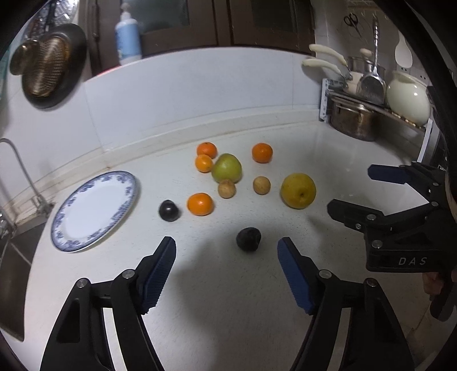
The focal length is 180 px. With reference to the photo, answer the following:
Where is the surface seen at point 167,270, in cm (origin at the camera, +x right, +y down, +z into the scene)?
(-3.4, 4.4, 9.1)

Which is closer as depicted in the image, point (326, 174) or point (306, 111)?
point (326, 174)

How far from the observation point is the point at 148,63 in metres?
0.294

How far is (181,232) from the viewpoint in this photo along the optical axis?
8.62 inches

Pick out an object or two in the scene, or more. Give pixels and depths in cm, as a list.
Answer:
- plate (94,211): 25.6 cm
- dark plum (249,239): 17.9 cm

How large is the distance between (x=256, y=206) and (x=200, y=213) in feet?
0.255

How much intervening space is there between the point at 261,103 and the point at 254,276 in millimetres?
468

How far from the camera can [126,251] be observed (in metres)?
0.196

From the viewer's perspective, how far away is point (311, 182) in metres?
0.212

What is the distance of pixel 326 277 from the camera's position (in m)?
0.067

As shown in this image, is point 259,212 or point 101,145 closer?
point 259,212

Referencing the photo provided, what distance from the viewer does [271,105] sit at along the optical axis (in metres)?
0.477

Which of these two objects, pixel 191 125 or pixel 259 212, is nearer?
pixel 259 212

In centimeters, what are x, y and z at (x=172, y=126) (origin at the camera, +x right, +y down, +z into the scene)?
(-14.0, -17.3, 41.3)

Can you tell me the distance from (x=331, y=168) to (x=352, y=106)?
0.889 feet

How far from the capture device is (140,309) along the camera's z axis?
0.189ft

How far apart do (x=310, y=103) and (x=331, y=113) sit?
0.083 m

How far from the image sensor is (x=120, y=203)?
261mm
